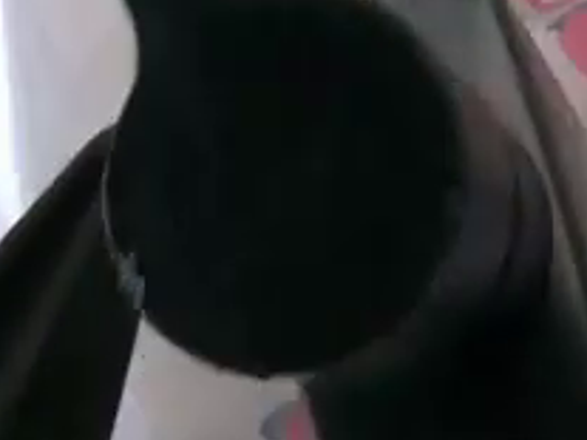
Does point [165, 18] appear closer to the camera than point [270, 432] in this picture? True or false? True
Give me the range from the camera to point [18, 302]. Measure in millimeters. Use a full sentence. The distance from the camera to point [18, 302] is 91 mm.
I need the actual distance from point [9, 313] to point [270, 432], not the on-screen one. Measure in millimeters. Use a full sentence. The distance from point [9, 313] to point [270, 432] is 120 mm.
